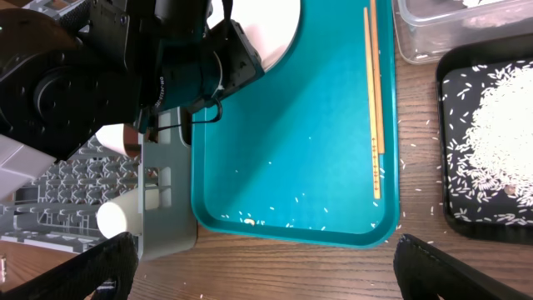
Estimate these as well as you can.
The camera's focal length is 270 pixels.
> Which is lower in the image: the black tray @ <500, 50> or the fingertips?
The fingertips are lower in the image.
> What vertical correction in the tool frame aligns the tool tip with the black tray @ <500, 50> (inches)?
Should be 2.0 inches up.
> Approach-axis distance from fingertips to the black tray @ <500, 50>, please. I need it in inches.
Roughly 8.3 inches.
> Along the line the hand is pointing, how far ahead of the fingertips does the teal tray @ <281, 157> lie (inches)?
That'd be 10.7 inches.
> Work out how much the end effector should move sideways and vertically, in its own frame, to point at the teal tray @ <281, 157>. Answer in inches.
Go 0.9 inches right and 3.9 inches down.
